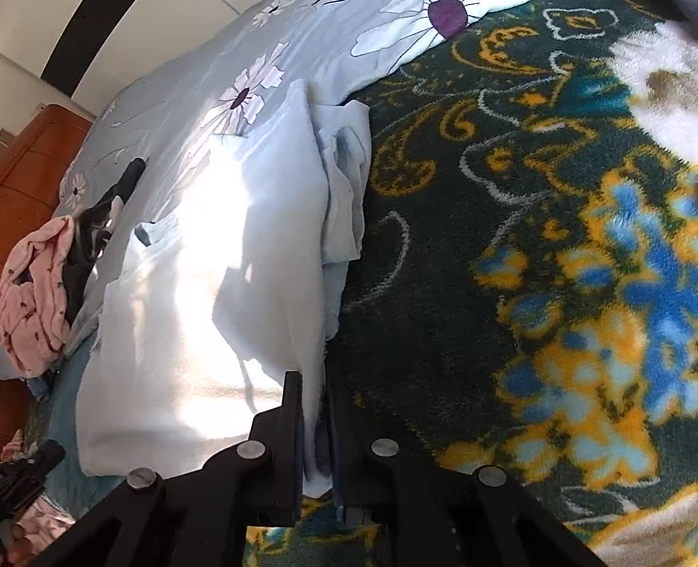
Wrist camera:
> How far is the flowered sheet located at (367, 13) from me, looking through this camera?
Looks like 24.6 centimetres.
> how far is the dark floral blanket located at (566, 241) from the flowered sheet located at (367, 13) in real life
Just about 27.4 centimetres.
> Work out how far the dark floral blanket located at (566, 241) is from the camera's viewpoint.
10.2 centimetres from the camera.
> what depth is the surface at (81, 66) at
I'd estimate 129.2 centimetres.
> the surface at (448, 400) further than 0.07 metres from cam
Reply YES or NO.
YES
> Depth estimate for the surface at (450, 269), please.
I'd estimate 12.7 centimetres.
